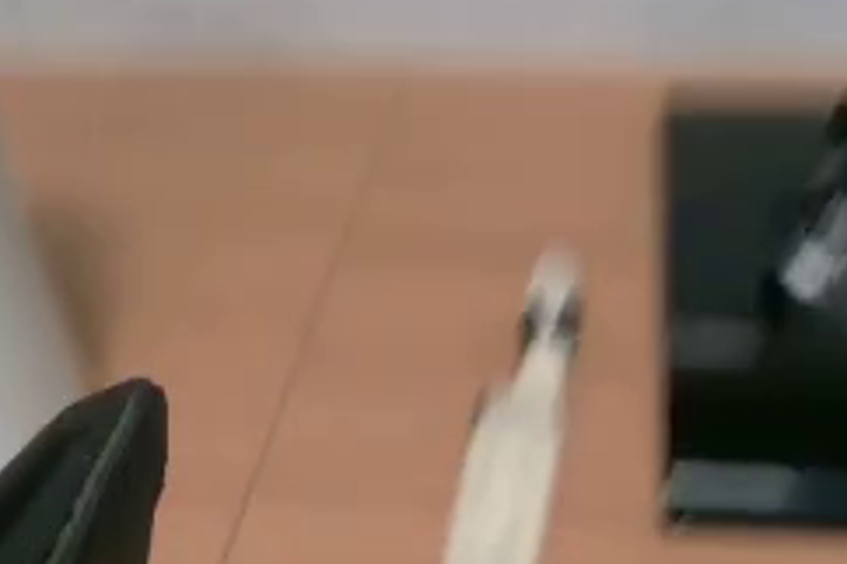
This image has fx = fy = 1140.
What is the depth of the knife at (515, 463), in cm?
50.1
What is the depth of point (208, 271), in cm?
61.7
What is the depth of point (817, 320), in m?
0.56
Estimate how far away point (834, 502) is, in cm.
48.3
